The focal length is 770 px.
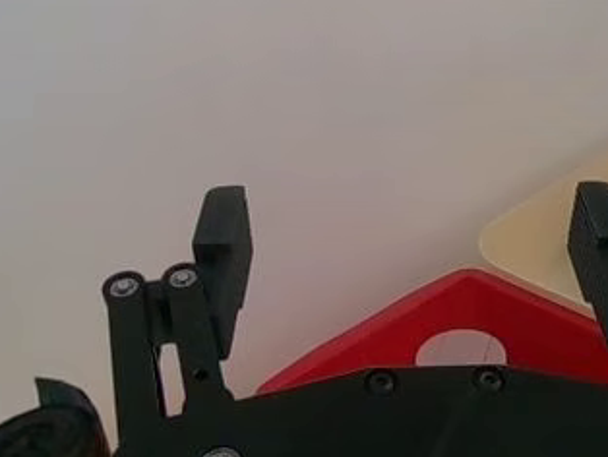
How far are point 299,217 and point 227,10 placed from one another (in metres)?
0.150

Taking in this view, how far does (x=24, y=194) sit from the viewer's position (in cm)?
41.6

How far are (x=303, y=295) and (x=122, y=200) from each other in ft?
0.509

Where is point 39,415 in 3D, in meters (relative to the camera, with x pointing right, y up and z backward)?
(-0.100, -0.070, -0.317)

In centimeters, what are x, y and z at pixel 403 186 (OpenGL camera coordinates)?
(7.7, 3.2, -58.5)

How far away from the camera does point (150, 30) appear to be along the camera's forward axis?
1.419 feet

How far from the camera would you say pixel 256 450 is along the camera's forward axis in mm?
115

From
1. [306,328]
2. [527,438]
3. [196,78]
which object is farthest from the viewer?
[306,328]

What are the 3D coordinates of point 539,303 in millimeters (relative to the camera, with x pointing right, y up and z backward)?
(156, -50, -500)

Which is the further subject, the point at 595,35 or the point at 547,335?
the point at 595,35

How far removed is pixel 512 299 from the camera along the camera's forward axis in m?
0.517

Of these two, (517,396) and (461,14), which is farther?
(461,14)

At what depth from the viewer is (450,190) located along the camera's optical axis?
0.619 m

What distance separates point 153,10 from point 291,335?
0.243m

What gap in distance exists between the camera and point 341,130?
21.05 inches

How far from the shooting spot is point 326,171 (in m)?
0.535

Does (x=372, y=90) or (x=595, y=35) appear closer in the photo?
(x=372, y=90)

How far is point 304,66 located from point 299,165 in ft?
0.219

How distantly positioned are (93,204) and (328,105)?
6.69 inches

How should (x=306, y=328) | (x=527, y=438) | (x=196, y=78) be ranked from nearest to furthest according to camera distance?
(x=527, y=438) → (x=196, y=78) → (x=306, y=328)

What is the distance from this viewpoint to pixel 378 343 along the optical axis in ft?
1.676

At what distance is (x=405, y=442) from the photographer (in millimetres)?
112

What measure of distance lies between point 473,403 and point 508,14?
0.545 metres
